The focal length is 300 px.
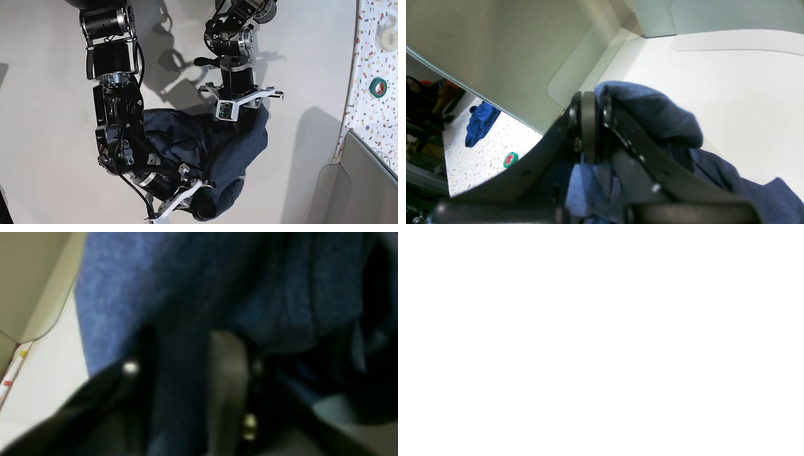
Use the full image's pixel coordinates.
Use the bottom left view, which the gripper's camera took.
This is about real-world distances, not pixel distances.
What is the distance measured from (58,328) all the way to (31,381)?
0.084m

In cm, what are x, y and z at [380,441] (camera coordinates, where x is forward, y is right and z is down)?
(14.9, 9.3, 5.0)

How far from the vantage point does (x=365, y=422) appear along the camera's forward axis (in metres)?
0.159

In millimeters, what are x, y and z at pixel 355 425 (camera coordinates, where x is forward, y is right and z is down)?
(160, 85, 45)

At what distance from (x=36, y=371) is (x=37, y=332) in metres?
0.069

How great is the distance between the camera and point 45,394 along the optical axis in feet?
1.021

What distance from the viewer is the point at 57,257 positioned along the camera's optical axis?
1.514 feet

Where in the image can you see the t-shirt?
[194, 253]

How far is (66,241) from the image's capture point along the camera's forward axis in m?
0.484

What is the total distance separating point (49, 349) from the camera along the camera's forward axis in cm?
37.1

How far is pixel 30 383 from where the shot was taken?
1.113 ft

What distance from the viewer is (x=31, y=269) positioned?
420mm

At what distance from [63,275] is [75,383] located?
0.705 ft

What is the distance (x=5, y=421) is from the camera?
0.314m

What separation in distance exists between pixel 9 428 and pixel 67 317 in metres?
0.162
